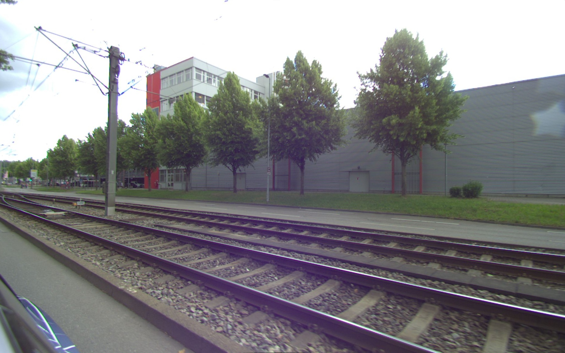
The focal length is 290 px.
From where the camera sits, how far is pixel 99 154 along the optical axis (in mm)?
48903

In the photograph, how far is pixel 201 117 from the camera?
39.1 m

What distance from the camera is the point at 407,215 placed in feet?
57.1

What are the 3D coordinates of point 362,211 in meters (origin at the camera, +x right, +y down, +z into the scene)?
(5.53, 2.30, 19.32)

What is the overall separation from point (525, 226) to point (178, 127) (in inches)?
1338

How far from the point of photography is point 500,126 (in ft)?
78.7

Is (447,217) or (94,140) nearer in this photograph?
(447,217)

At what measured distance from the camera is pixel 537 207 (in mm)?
13937

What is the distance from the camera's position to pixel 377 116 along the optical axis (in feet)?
68.5

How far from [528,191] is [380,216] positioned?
49.4ft

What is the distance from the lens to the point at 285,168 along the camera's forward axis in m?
37.2

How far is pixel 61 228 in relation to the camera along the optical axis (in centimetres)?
920

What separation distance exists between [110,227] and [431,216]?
51.5 feet

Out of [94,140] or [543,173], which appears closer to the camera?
[543,173]

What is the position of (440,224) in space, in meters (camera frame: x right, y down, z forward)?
(7.04, 2.05, 12.69)

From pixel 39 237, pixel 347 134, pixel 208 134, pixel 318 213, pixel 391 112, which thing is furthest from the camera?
pixel 208 134

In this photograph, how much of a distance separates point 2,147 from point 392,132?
56659mm

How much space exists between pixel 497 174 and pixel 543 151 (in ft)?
10.9

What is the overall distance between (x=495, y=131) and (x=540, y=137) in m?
2.90

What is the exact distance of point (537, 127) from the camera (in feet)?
74.0

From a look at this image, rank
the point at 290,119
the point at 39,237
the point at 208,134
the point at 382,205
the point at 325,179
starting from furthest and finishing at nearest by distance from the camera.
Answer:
the point at 325,179
the point at 208,134
the point at 290,119
the point at 382,205
the point at 39,237

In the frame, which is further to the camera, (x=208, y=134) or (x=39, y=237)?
(x=208, y=134)

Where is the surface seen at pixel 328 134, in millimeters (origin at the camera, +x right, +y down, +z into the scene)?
(4614, -3662, 26817)
